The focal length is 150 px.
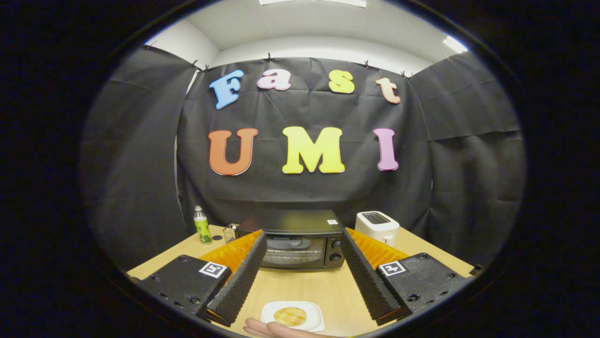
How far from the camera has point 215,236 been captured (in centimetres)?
61.7

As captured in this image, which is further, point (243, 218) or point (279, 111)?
point (279, 111)

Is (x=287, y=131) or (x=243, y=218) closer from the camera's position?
(x=243, y=218)

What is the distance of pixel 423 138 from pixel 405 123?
0.191 m

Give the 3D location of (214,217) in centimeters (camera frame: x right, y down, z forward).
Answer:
(-53.5, 28.7, 77.8)

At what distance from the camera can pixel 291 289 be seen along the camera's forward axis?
12.92 inches

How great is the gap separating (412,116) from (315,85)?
771 millimetres

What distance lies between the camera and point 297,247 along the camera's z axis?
394 millimetres

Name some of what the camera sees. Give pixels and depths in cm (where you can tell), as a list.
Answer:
- shut toaster oven (293,241): 38.0 cm
- bench (304,286): 34.4 cm
- small plate (313,324)
- flat round cracker (289,316)

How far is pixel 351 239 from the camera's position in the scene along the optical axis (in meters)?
0.118

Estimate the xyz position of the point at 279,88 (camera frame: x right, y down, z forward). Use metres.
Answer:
(-0.161, -0.664, 0.868)

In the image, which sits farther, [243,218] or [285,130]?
[285,130]

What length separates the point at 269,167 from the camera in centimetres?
82.2

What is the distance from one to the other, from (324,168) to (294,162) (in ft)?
0.558

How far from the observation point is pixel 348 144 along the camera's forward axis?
0.870 m

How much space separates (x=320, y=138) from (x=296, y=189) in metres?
0.370

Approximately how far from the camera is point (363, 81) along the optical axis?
911mm

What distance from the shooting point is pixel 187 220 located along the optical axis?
774mm
